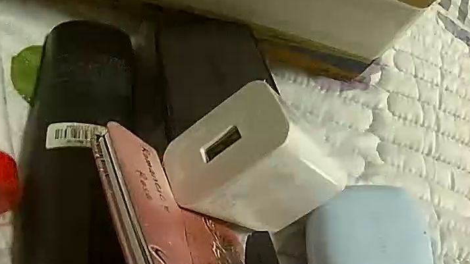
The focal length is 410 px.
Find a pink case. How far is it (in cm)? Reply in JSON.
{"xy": [186, 261], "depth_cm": 9.5}
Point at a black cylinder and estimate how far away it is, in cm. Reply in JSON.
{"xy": [74, 155], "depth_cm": 12.8}
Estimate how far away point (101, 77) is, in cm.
15.6
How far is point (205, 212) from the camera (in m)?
0.112
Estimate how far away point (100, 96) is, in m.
0.150
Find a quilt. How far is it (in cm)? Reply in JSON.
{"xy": [469, 116], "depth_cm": 18.8}
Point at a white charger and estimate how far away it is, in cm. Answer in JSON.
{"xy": [252, 155], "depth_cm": 10.2}
